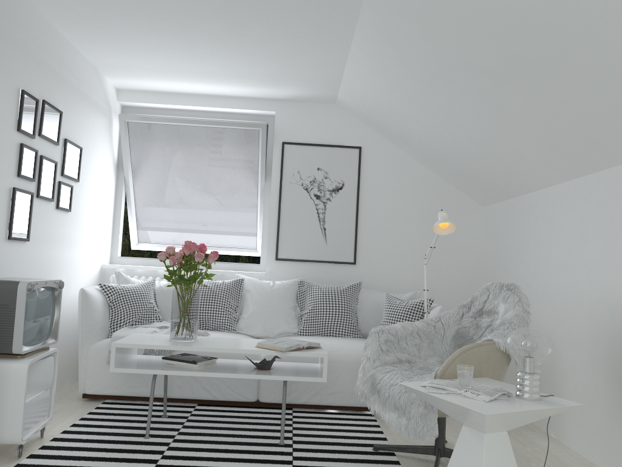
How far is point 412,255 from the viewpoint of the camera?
4.86 meters

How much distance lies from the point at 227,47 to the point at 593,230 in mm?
2638

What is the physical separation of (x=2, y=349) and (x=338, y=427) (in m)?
1.95

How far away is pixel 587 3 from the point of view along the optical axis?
2026 millimetres

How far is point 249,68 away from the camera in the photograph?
13.6 feet

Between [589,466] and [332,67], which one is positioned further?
[332,67]

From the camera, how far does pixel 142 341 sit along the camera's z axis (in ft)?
10.2

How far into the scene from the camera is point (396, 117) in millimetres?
4259

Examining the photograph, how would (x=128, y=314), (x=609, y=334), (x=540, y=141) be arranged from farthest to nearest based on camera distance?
(x=128, y=314)
(x=540, y=141)
(x=609, y=334)

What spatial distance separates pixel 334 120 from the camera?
491cm

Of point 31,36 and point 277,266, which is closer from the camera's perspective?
point 31,36

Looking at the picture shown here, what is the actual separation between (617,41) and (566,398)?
215 centimetres

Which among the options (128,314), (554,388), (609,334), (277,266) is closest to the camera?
(609,334)

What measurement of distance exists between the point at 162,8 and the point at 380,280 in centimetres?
283

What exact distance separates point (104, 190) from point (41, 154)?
1191 millimetres

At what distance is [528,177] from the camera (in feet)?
12.3

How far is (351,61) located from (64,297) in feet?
8.86

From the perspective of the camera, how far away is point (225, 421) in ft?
11.0

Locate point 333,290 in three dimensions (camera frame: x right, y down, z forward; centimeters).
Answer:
(18, 46, 434)

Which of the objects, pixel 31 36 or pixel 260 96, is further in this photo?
pixel 260 96

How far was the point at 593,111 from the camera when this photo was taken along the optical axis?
2601 mm

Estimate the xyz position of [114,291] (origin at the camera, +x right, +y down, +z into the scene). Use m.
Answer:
(-1.45, 0.43, 3.98)

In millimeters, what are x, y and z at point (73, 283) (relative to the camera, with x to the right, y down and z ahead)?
(-1809, 382, 4107)
